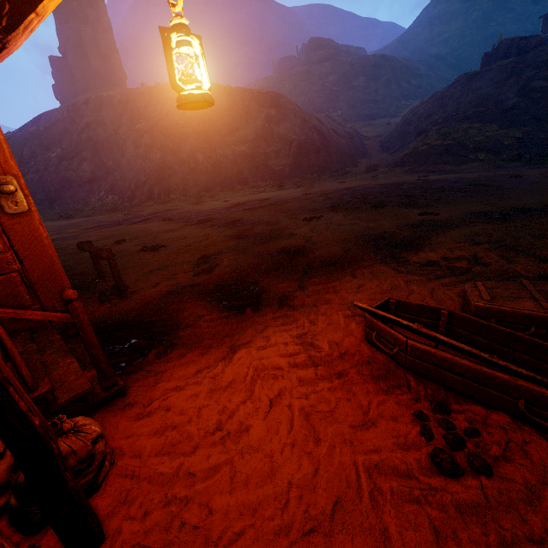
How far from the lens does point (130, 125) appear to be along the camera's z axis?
32.7 meters

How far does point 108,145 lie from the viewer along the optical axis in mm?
32750

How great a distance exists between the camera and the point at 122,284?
5.42 m

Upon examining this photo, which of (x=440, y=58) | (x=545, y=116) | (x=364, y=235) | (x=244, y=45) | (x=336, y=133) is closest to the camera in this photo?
(x=364, y=235)

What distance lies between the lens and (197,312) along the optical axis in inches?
167

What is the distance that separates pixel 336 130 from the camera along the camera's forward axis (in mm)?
33812

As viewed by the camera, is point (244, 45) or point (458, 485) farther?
point (244, 45)

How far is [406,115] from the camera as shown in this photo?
3403cm

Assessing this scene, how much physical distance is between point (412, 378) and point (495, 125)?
88.5 ft

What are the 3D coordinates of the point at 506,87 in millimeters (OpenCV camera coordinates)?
(19236, -15410, 22672)

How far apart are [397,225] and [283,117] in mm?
26599

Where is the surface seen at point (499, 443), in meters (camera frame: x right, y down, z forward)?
(1.54, 1.15, 1.87)

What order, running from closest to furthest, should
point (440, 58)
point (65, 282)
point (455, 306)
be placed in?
1. point (65, 282)
2. point (455, 306)
3. point (440, 58)

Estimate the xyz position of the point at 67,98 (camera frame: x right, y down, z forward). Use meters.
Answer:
(-34.98, -29.62, 46.34)

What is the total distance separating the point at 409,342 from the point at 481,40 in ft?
277

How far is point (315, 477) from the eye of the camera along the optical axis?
1.83m

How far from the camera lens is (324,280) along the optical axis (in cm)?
477

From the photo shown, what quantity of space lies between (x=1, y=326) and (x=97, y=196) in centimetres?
3262

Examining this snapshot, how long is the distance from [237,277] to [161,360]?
2455 mm

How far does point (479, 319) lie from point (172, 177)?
90.5 ft

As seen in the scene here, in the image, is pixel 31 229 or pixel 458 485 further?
pixel 31 229

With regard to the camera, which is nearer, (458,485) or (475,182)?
(458,485)

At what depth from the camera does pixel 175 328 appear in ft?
12.8
